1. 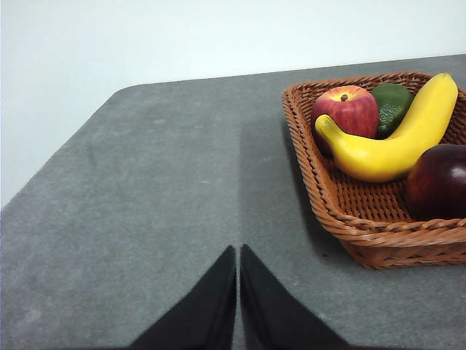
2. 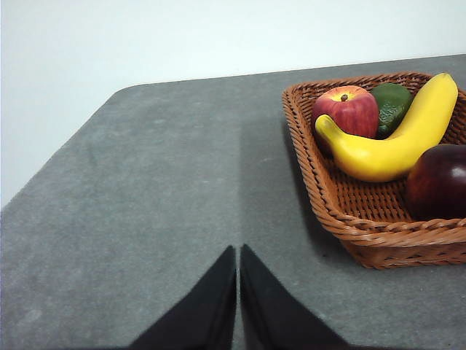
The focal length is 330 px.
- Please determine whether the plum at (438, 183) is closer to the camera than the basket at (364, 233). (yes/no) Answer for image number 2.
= no
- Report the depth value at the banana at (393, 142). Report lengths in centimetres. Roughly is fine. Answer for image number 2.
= 30
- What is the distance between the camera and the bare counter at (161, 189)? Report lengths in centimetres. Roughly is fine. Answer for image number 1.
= 37
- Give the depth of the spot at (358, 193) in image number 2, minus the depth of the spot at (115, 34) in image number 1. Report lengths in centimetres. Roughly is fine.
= -35
